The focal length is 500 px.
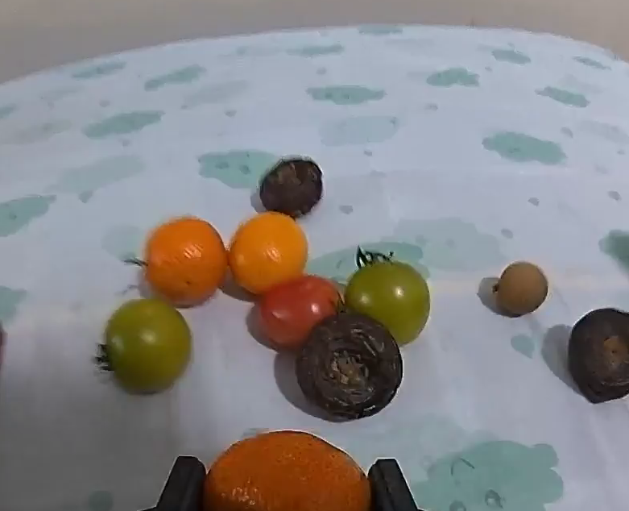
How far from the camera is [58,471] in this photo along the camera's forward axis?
0.523 feet

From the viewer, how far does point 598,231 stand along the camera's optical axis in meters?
0.276

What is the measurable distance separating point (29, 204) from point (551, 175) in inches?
14.32

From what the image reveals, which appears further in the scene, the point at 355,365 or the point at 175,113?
the point at 175,113

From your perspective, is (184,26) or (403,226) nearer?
(403,226)

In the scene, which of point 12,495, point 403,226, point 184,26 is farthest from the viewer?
point 184,26

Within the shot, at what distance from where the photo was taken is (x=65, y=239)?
0.268m

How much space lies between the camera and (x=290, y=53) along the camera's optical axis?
0.506 m

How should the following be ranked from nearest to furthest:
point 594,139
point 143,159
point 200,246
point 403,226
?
1. point 200,246
2. point 403,226
3. point 143,159
4. point 594,139

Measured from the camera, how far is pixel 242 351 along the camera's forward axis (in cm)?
20.5

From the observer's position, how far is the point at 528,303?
212 mm

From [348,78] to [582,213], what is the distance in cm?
24.8

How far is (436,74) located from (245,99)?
19.2 centimetres

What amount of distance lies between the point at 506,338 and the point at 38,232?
27.1 centimetres

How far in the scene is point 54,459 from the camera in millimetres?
163

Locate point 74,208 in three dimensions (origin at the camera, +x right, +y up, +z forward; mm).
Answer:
(-153, 35, 293)

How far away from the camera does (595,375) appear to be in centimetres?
17.5

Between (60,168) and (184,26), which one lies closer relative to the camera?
(60,168)

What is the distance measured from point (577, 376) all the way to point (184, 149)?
0.938 ft

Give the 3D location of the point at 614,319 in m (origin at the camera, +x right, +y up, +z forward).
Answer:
(0.130, -0.022, 0.184)

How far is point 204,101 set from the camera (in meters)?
0.409

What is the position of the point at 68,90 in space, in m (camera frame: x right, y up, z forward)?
(-0.259, 0.188, 0.468)

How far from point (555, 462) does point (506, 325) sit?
0.232 feet
